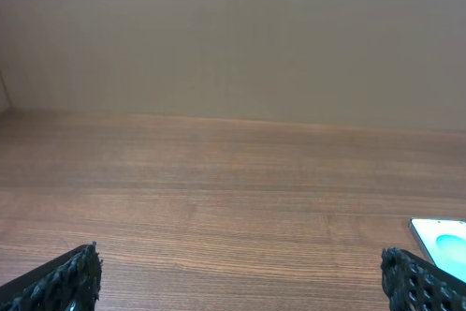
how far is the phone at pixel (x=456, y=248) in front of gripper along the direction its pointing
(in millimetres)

179 millimetres.

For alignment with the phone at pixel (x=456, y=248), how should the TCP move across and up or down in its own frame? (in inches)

Right by 9.0 inches; down by 6.4 inches.

